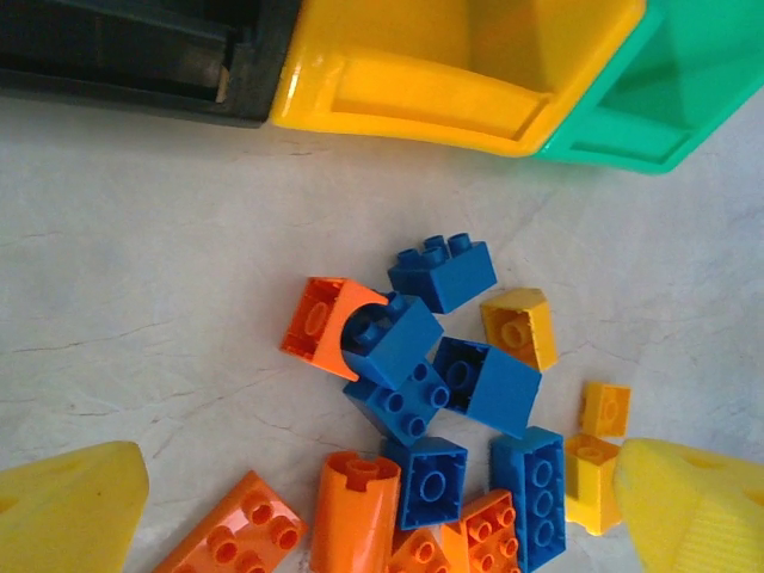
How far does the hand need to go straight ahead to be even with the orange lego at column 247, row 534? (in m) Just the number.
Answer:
0.044
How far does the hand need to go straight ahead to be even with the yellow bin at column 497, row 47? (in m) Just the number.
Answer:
0.164
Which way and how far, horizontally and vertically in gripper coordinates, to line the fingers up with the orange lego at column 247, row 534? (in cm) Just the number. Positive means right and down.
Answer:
(-4.7, 8.1)
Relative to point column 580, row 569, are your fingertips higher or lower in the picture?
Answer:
higher
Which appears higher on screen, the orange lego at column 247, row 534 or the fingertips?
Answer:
the fingertips
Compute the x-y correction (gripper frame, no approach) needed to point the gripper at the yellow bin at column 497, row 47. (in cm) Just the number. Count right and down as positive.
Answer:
(5.4, -7.8)
